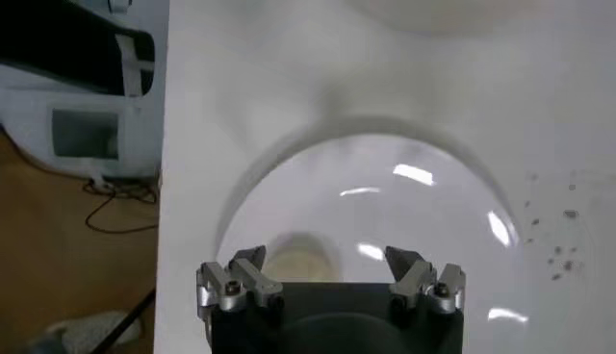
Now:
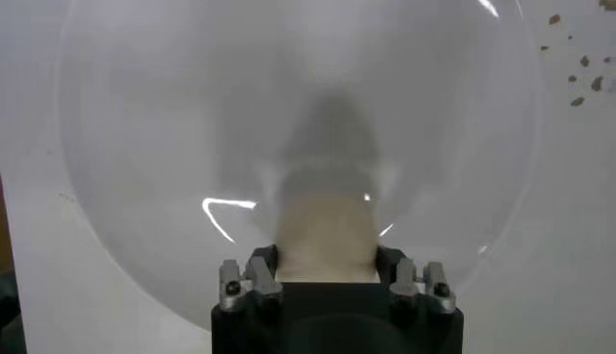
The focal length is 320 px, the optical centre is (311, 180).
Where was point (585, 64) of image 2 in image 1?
[559, 252]
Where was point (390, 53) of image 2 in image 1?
[427, 243]
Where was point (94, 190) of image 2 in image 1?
hidden
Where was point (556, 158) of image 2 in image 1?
[544, 315]
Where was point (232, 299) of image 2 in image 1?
on the gripper
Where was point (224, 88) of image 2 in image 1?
[316, 261]
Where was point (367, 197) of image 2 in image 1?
hidden
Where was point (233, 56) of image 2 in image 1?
[324, 241]
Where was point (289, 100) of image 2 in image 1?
[358, 271]
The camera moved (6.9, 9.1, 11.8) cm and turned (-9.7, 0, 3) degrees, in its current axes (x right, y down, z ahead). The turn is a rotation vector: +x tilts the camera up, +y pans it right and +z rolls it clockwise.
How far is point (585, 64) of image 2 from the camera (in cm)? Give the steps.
Match in image 1: (559, 252)
Lens distortion: small
Without the rotation = (559, 252) rotated by (9.7, 0, -3) degrees = (556, 184)
Parallax in y = 184 − 64 = 120 px
Pixels from centre = 184 − 180 = 4 px
Depth = (focal length × move down − pixels from centre × move ahead) / parallax = (320 × 9.1 − 4 × 11.8) / 120 = (2912 − 47.2) / 120 = 2864.8 / 120 = 23.9 cm
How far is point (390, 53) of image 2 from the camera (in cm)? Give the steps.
Match in image 1: (427, 243)
Lens distortion: small
Without the rotation = (427, 243) rotated by (9.7, 0, -3) degrees = (427, 182)
Parallax in y = 182 − 53 = 129 px
Pixels from centre = 182 − 180 = 2 px
Depth = (focal length × move down − pixels from centre × move ahead) / parallax = (320 × 9.1 − 2 × 11.8) / 129 = (2912 − 23.6) / 129 = 2888.4 / 129 = 22.4 cm
